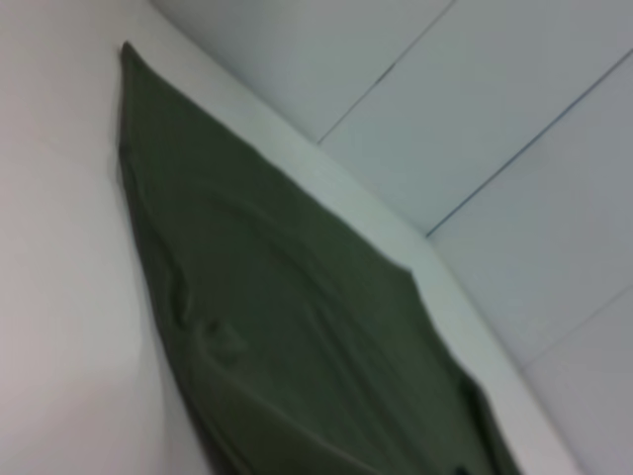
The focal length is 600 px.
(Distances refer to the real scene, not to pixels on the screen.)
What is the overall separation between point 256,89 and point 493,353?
603mm

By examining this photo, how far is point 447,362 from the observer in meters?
0.733

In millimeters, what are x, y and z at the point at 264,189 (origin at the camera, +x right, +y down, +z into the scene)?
(-51, -59, 676)

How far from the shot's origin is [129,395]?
0.289m

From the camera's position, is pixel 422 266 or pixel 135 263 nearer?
pixel 135 263

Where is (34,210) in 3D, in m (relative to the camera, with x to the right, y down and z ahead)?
(-0.153, -0.018, 0.338)

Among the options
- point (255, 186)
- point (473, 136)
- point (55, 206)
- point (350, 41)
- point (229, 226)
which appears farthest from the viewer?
point (473, 136)

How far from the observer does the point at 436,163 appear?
124.3 centimetres

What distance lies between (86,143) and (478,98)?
0.906 m

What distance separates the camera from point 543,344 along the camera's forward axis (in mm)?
1079

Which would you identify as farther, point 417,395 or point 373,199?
point 373,199

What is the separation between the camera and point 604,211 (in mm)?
1110

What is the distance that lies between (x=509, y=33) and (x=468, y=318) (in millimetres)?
526

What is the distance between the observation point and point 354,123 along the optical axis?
112.7 cm

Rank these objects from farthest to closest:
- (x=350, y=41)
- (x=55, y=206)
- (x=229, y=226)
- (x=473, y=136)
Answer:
(x=473, y=136), (x=350, y=41), (x=229, y=226), (x=55, y=206)

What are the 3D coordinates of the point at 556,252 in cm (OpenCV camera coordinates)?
(46.1, 2.0, 113.9)

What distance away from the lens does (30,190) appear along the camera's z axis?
0.348 meters

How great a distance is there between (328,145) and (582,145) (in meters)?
0.503

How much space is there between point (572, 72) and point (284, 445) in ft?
3.624

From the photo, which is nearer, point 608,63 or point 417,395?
point 417,395

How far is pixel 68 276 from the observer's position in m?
0.317

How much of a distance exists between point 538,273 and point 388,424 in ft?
2.513

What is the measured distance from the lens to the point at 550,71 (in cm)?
118.5
